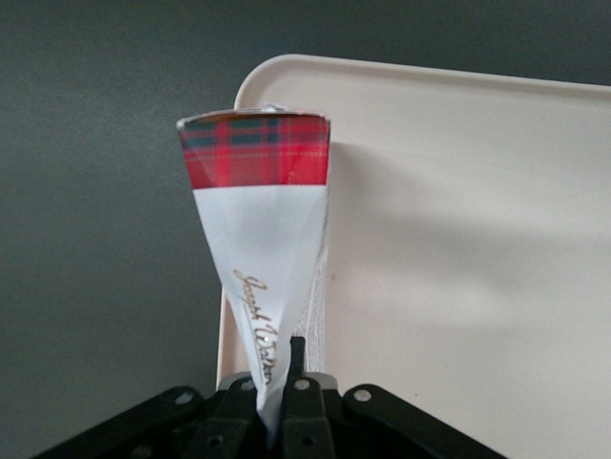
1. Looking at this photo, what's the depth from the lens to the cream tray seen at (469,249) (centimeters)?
23.2
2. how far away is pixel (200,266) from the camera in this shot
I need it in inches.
9.5
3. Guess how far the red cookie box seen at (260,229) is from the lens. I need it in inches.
4.5
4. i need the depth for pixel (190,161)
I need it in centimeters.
11.4
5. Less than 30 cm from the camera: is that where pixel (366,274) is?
yep
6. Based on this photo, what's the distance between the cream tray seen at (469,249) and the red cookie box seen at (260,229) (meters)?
0.166
